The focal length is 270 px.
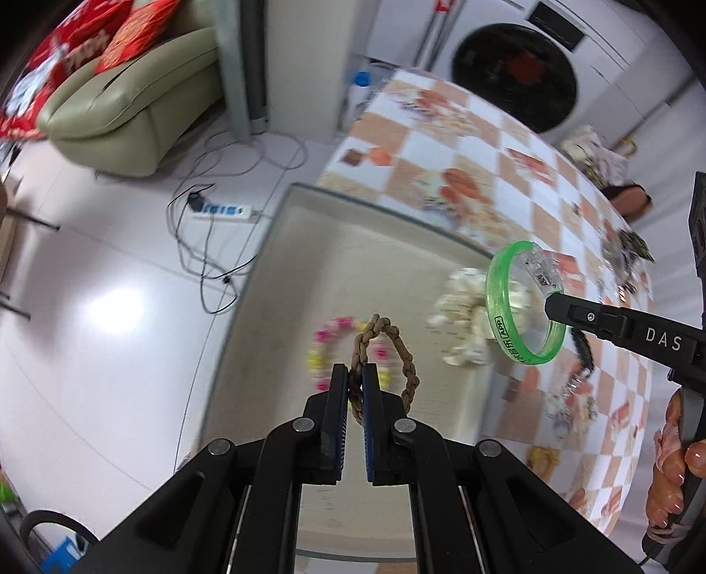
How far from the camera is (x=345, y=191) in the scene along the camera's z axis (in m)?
0.257

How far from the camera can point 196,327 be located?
715 mm

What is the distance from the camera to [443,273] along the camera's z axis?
0.252 metres

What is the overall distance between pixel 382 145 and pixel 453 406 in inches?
11.49

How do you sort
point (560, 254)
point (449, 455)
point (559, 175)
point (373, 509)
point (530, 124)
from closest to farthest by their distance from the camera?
point (449, 455)
point (373, 509)
point (560, 254)
point (559, 175)
point (530, 124)

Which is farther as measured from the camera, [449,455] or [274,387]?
[274,387]

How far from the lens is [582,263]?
0.313 metres

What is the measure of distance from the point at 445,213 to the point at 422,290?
0.329ft

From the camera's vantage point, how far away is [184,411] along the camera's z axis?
0.652 metres

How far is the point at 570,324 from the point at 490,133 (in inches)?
13.88

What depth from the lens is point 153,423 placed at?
2.023 ft

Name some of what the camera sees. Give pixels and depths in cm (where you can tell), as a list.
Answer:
- pink-and-yellow beaded bracelet (327, 336)
- brown braided cord bracelet (384, 353)
- shallow beige tray (283, 247): 22.8 cm

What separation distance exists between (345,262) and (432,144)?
0.691ft

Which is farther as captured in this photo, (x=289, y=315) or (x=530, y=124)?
(x=530, y=124)

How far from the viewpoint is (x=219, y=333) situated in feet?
2.386

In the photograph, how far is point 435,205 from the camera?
0.275 meters

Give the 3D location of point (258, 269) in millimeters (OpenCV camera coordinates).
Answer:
(-75, -25, 198)

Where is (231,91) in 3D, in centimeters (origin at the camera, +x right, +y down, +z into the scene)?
(-41.2, -69.4, 62.8)
